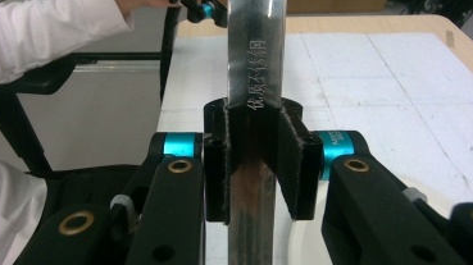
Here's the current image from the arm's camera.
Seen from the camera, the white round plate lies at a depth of 0.266 metres.
